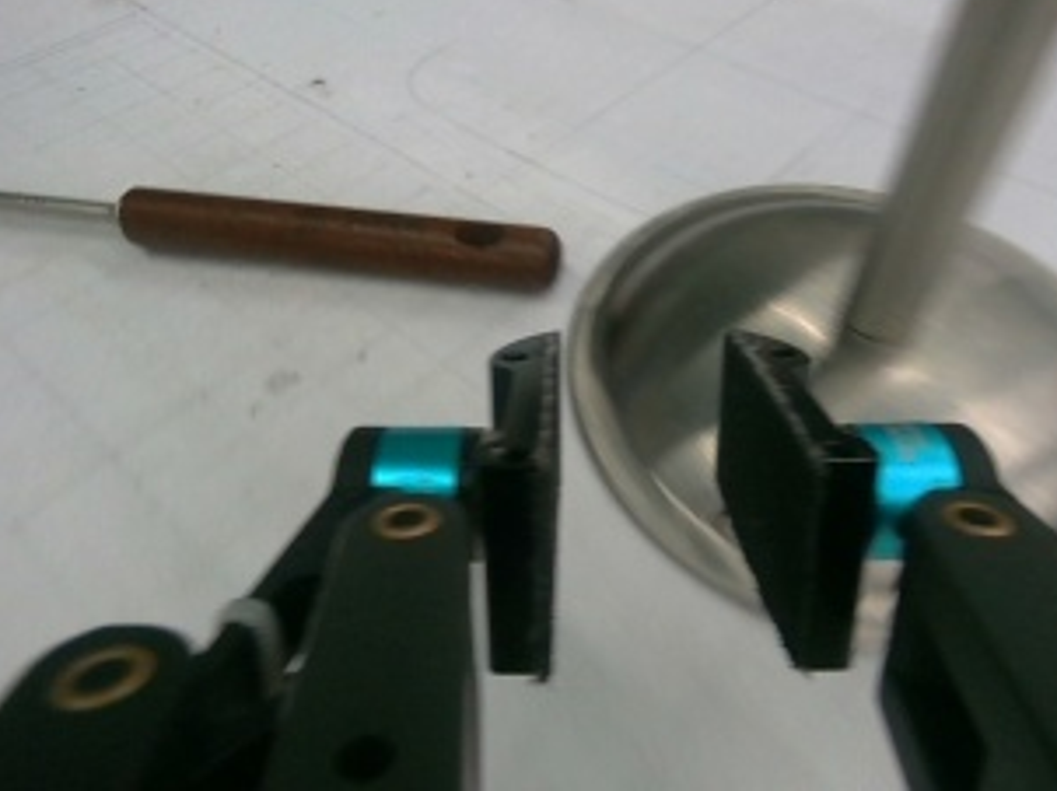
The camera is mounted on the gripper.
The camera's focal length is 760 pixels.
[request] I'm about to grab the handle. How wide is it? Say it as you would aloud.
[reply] sixteen millimetres
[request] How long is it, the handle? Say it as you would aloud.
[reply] one hundred twenty-four millimetres
